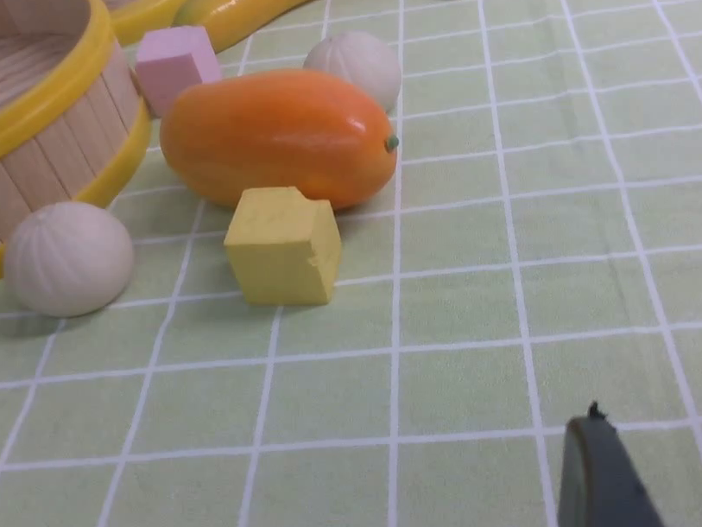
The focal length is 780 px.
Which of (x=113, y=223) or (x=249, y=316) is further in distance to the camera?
(x=113, y=223)

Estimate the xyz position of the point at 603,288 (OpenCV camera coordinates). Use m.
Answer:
(0.091, 0.009, 0.279)

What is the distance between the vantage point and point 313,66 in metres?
0.38

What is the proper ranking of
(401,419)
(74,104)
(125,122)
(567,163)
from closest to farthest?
(401,419)
(567,163)
(74,104)
(125,122)

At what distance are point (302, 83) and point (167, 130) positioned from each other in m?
0.07

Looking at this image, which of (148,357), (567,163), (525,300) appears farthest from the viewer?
(567,163)

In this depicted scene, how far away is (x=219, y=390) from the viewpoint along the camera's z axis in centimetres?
28.8

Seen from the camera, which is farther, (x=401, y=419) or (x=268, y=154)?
(x=268, y=154)

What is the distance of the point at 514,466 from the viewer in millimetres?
237

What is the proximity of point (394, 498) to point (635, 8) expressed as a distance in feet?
0.99

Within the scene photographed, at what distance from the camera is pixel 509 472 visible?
236 millimetres

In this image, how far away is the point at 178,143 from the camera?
13.84 inches

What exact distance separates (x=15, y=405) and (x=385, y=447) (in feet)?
0.50

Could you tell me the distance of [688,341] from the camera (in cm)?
25.5

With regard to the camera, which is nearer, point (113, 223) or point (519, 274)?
point (519, 274)

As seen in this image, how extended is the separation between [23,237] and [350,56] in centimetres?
16.9

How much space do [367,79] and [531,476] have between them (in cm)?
21.5

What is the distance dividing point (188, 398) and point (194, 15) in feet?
0.92

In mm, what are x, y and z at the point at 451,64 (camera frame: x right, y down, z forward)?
(53, -105, 414)

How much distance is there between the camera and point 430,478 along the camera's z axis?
0.792 ft

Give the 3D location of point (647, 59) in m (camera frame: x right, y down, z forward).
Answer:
(0.142, -0.098, 0.376)

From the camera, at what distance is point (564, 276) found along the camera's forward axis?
0.29m

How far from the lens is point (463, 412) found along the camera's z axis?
0.26 meters
